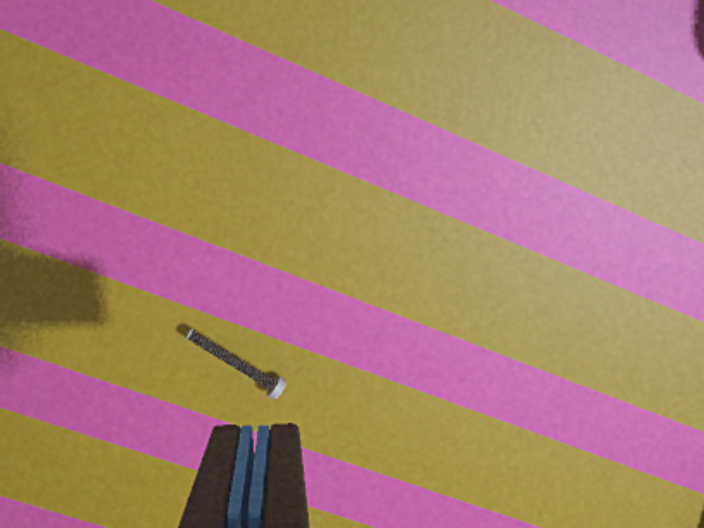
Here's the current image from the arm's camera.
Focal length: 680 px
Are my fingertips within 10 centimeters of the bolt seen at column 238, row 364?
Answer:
yep
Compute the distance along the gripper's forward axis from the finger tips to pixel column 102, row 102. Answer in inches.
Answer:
That'd be 2 inches.
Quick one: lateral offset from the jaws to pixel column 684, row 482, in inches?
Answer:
Around 4 inches right.
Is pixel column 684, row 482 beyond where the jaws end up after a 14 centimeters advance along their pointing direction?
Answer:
nope
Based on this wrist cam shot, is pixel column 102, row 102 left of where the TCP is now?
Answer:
yep
